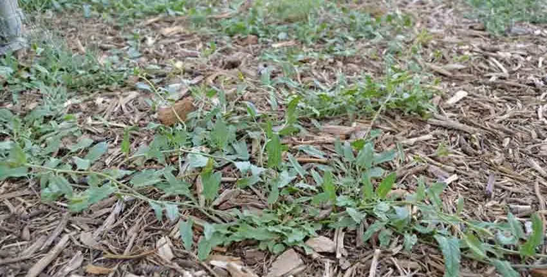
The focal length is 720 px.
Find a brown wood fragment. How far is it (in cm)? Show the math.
Location: (175, 111)
Edge pixels: (159, 120), (193, 100)
Size in the image = √((193 - 159)² + (120 - 100)²) = 39 px
Physical size ≈ 5.2 cm
Distance = focal length · physical size / size in the image = 720 · 5.2 / 39 = 96.0 cm
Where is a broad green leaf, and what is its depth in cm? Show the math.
Location: (533, 237)
Edge pixels: (526, 256), (538, 215)
Size in the image = √((538 - 526)² + (256 - 215)²) = 43 px
Physical size ≈ 4.6 cm
Distance = focal length · physical size / size in the image = 720 · 4.6 / 43 = 77.0 cm
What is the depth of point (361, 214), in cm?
81.1
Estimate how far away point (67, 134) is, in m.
0.942
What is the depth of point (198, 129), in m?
0.942
